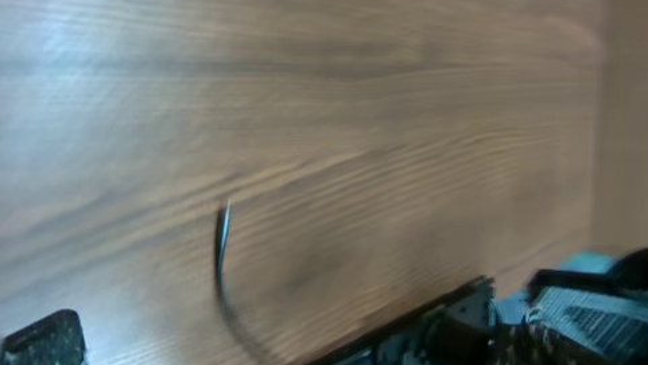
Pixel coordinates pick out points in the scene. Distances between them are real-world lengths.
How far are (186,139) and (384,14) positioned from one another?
0.251 meters

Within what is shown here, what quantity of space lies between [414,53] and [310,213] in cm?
21.9

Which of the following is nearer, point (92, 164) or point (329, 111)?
point (92, 164)

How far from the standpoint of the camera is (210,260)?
0.355 m

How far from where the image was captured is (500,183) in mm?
643

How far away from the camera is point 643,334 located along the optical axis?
212 mm

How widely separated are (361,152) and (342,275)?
128 mm

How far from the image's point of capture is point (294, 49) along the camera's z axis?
38.6cm

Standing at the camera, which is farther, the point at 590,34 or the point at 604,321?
the point at 590,34

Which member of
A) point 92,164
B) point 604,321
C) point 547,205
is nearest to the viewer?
point 604,321

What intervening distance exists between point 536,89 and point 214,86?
0.540m

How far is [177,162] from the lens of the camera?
0.328 meters

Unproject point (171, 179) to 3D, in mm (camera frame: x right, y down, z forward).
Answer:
(-115, -2, 326)

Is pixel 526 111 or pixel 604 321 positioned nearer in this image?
pixel 604 321

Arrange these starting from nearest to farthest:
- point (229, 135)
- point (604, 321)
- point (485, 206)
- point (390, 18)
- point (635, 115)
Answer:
1. point (604, 321)
2. point (229, 135)
3. point (390, 18)
4. point (485, 206)
5. point (635, 115)

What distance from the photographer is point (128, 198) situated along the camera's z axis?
308mm

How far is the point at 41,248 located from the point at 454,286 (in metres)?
0.492

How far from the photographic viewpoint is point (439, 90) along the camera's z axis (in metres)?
0.527

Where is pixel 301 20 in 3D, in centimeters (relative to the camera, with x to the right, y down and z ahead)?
(-2.1, -14.3, 38.7)

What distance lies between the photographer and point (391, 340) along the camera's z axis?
1.573 ft

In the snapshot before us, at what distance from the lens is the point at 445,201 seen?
0.559 meters

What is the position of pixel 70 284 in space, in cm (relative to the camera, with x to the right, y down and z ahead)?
(-17.3, 7.0, 28.9)

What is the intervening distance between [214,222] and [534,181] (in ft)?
1.818
